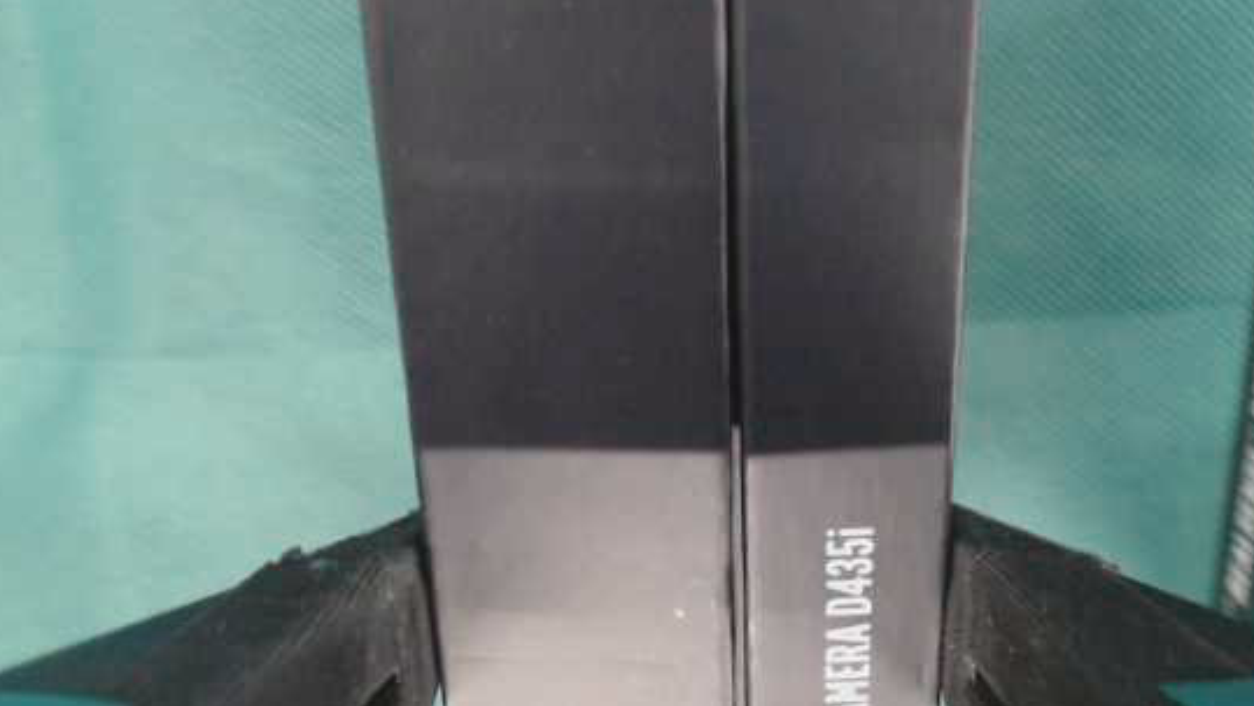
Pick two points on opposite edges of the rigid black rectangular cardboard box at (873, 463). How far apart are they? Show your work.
Physical size ≈ 2.0 cm
Endpoints: (744, 463), (949, 463)
Apparent size = 949 - 744 = 205 px
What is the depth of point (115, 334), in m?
0.23
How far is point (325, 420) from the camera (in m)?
0.24
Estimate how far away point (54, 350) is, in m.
0.23
